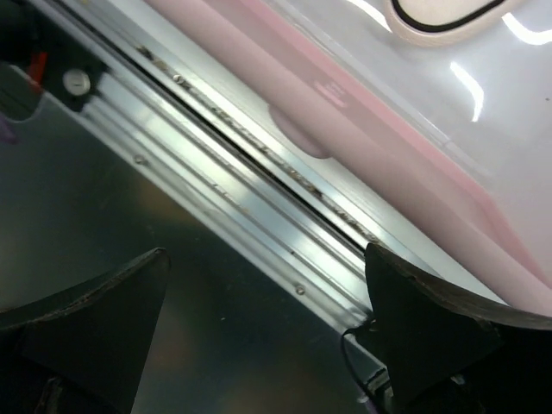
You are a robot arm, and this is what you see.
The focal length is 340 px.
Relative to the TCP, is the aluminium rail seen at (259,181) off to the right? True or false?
False

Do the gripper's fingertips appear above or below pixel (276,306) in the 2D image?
In the 2D image, the gripper's fingertips are above pixel (276,306).

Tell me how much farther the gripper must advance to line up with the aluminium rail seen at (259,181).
I'd say 178 millimetres.

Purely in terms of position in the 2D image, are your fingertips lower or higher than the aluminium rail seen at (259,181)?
In the 2D image, the fingertips appear lower than the aluminium rail seen at (259,181).

